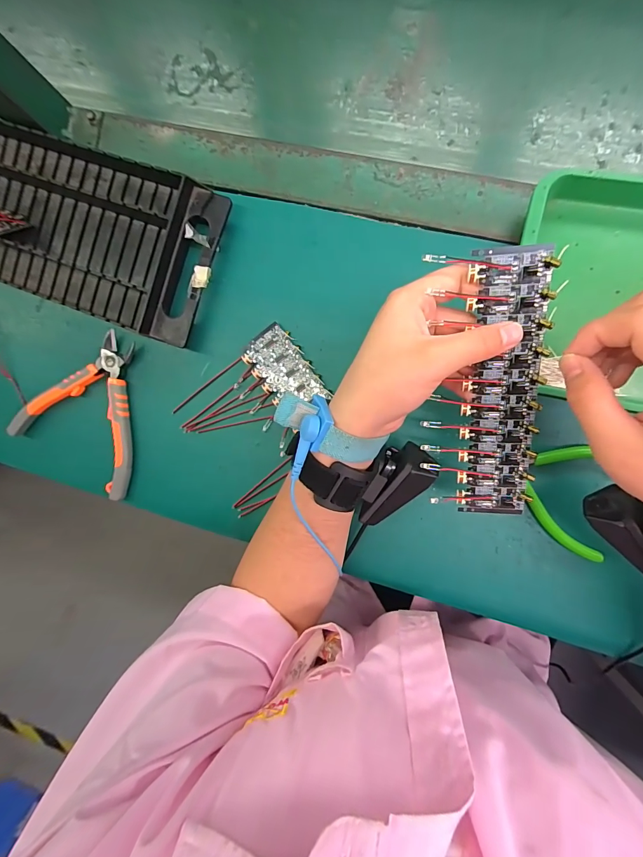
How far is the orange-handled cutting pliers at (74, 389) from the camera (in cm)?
35.0
